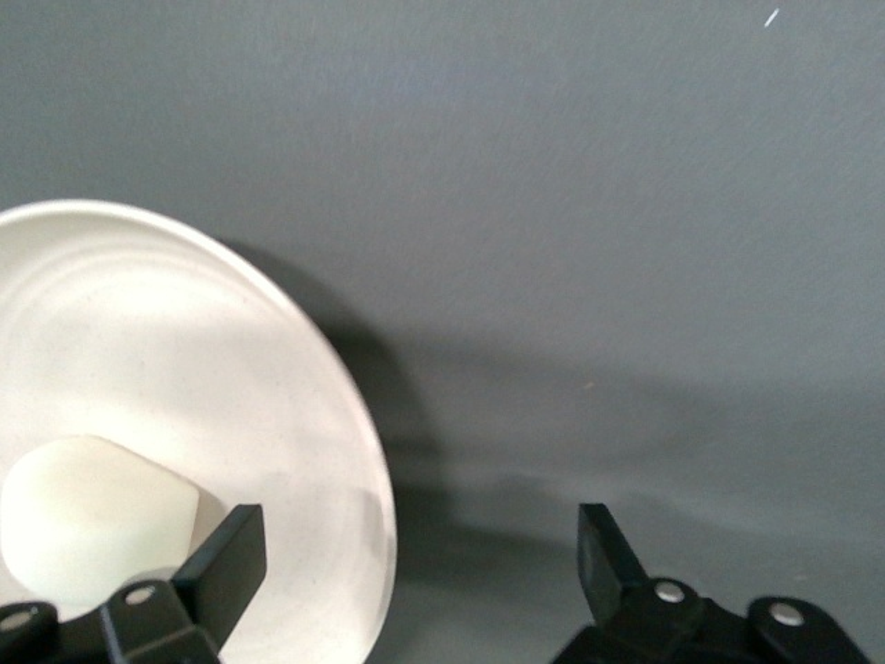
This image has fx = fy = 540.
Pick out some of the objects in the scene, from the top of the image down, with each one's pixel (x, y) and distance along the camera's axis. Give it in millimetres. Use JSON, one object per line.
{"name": "white bowl", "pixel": [133, 328], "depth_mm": 196}
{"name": "white block", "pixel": [82, 516], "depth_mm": 201}

